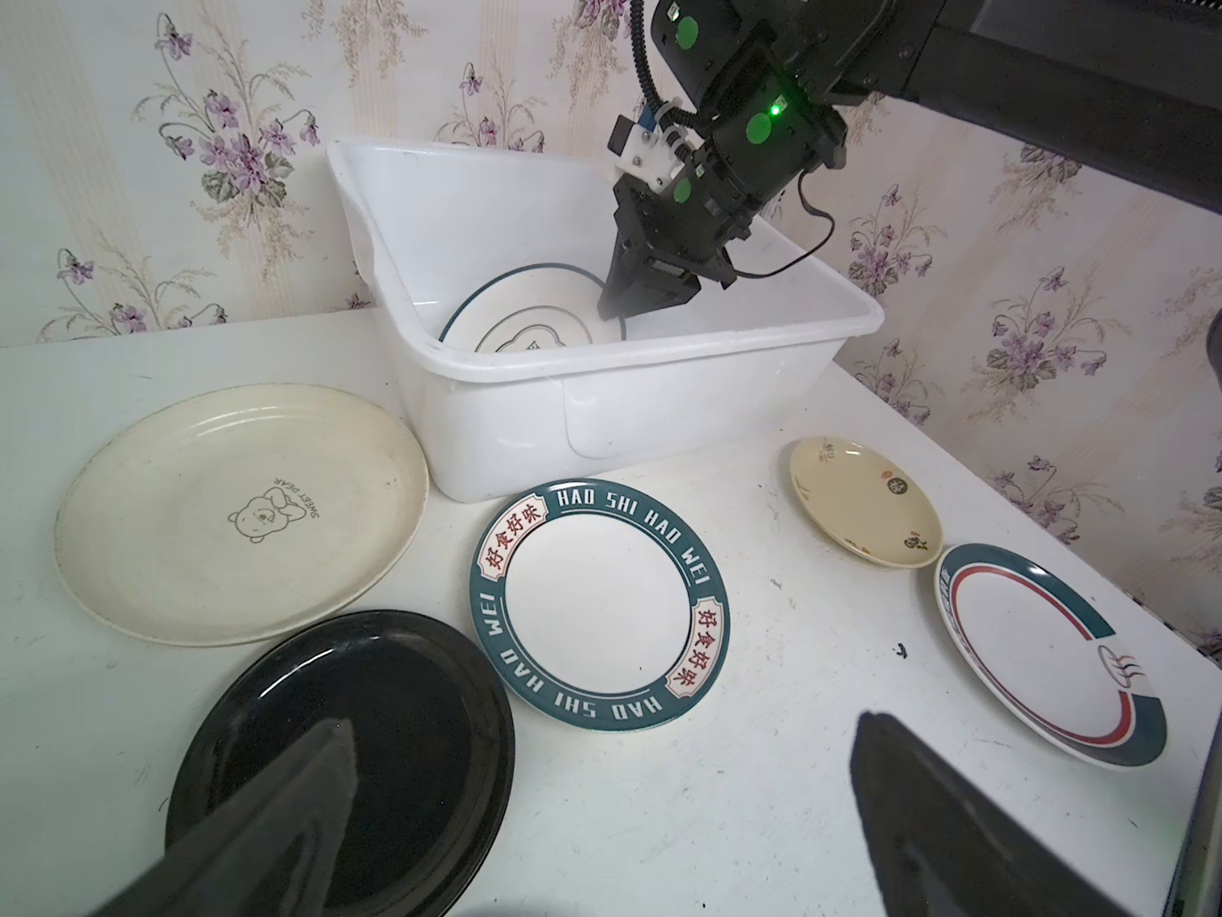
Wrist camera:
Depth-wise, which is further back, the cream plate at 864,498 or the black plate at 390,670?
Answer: the cream plate
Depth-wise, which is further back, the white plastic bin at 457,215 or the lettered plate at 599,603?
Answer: the white plastic bin
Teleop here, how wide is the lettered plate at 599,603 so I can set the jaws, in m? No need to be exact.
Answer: 0.18 m
